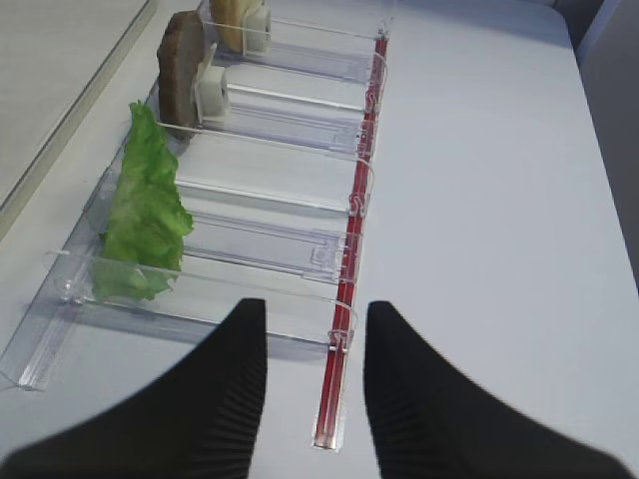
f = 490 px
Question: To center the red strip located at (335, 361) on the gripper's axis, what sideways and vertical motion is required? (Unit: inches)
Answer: Move the gripper 0.4 in right and 4.6 in down.

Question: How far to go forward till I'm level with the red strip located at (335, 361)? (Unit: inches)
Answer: Looks like 5.4 in.

